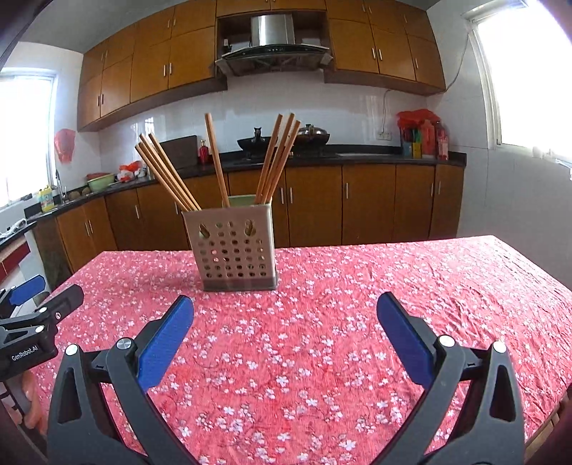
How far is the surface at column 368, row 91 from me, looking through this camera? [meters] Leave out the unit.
1.685
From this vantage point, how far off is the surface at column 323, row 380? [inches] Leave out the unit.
7.5
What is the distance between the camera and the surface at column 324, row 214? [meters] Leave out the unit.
1.516
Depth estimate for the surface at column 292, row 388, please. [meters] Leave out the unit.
0.185
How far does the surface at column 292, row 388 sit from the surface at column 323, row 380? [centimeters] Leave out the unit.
3.4
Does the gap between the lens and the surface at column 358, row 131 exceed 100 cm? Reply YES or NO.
YES
